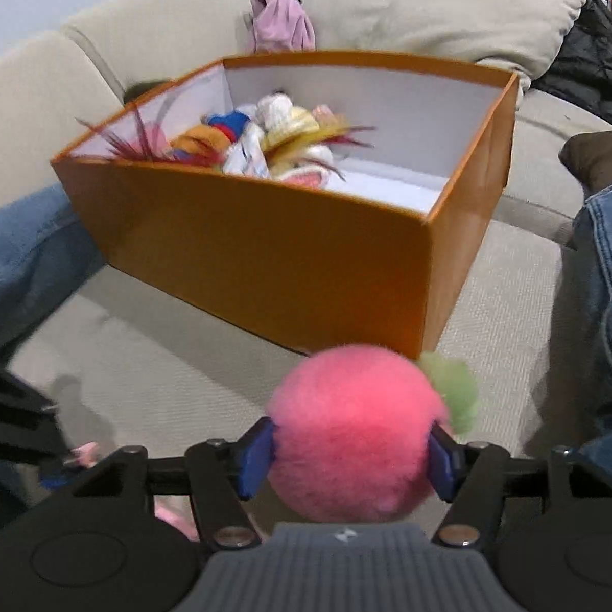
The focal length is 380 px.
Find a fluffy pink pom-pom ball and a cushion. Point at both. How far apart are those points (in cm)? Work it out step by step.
Fluffy pink pom-pom ball: at (353, 415), depth ~ 12.3 cm
Cushion: at (514, 30), depth ~ 37.5 cm
Difference in the image plane ~ 51.3 cm
Depth difference = 37.5 - 12.3 = 25.2 cm
Straight-line distance = sqrt(difference in the image plane**2 + depth difference**2) = sqrt(51.3**2 + 25.2**2) = 57.2 cm
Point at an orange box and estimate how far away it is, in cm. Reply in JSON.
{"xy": [370, 258], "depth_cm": 14.2}
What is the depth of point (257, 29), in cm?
45.0
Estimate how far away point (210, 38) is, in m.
0.46
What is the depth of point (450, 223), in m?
0.14
